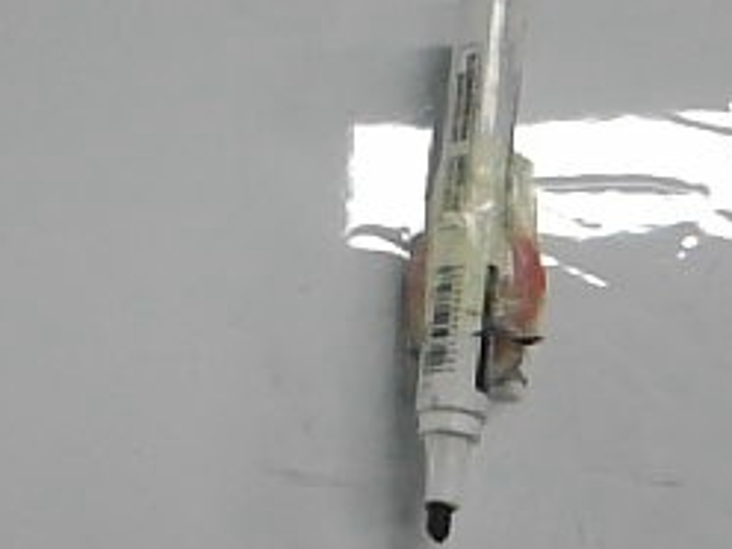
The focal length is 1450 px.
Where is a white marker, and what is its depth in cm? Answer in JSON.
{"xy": [467, 219], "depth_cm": 30.3}
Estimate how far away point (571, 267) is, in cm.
32.7
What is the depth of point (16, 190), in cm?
33.6
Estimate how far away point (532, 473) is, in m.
0.312
